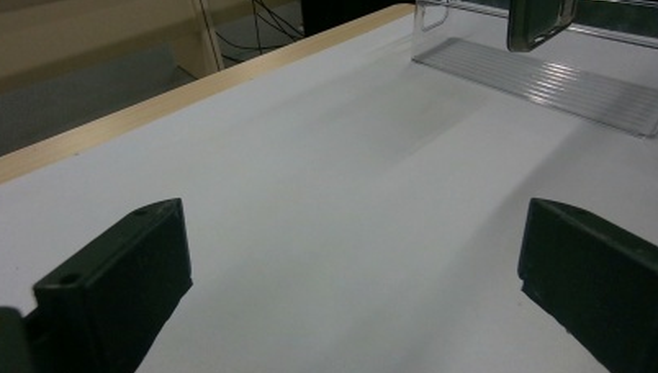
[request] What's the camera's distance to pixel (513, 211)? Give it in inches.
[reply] 10.2 in
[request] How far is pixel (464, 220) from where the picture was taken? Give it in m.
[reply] 0.256 m
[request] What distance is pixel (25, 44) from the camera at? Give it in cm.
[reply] 121.2 cm
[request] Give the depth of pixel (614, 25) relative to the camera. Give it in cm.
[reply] 35.5 cm
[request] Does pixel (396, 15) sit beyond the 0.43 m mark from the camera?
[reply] yes
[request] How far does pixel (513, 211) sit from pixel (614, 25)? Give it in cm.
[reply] 25.3 cm
